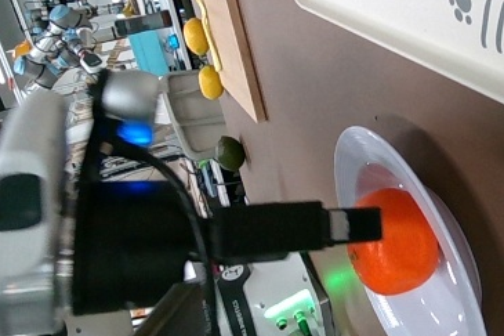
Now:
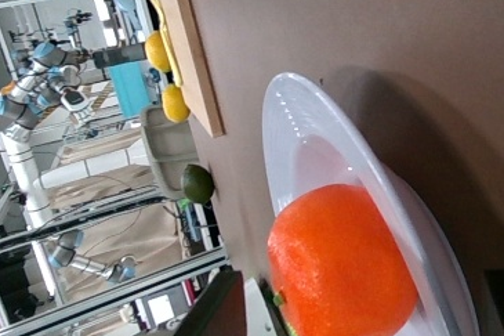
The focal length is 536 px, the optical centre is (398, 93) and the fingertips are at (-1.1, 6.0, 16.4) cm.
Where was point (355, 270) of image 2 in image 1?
[403, 241]
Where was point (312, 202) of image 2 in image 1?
[375, 199]
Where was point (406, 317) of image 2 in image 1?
[431, 273]
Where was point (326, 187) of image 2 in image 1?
[383, 190]
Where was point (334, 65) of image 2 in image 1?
[387, 112]
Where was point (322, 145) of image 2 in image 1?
[382, 168]
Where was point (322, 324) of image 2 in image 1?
[381, 271]
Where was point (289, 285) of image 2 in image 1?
[361, 246]
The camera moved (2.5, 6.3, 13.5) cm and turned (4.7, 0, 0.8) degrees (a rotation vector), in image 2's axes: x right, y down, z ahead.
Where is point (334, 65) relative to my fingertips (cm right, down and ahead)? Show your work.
Match in image 1: (387, 112)
Lens distortion: small
With the camera's turn undone = (387, 112) rotated by (-4.7, 0, -0.8) degrees = (388, 156)
Parallax in y = 156 - 65 = 91 px
Pixels from centre = 156 - 93 = 63 px
Depth = (focal length × move down - pixels from centre × move ahead) / parallax = (536 × 6.3 - 63 × 13.5) / 91 = (3376.8 - 850.5) / 91 = 2526.3 / 91 = 27.8 cm
Right of the camera = (x - centre x) × depth / focal length = (334 - 398) × 27.8 / 536 = -3.3 cm
Down from the camera = (y - centre y) × depth / focal length = (65 - 93) × 27.8 / 536 = -1.5 cm
From the fingertips = (right, down, depth) - fingertips = (-3.3, -1.5, 27.8) - (-1.1, 6.0, 16.4) = (-2.2, -7.5, 11.4) cm
Between the fingers? no
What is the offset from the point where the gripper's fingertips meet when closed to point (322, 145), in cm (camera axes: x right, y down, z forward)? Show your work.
Match in image 1: (382, 168)
Lens distortion: small
With the camera's turn undone = (382, 168) rotated by (-4.7, 0, -0.8) degrees = (383, 214)
Parallax in y = 214 - 145 = 69 px
Pixels from centre = 214 - 93 = 121 px
Depth = (focal length × move down - pixels from centre × move ahead) / parallax = (536 × 6.3 - 121 × 13.5) / 69 = (3376.8 - 1633.5) / 69 = 1743.3 / 69 = 25.3 cm
Right of the camera = (x - centre x) × depth / focal length = (322 - 398) × 25.3 / 536 = -3.6 cm
Down from the camera = (y - centre y) × depth / focal length = (145 - 93) × 25.3 / 536 = 2.5 cm
From the fingertips = (right, down, depth) - fingertips = (-3.6, 2.5, 25.3) - (-1.1, 6.0, 16.4) = (-2.5, -3.5, 8.9) cm
Between the fingers? no
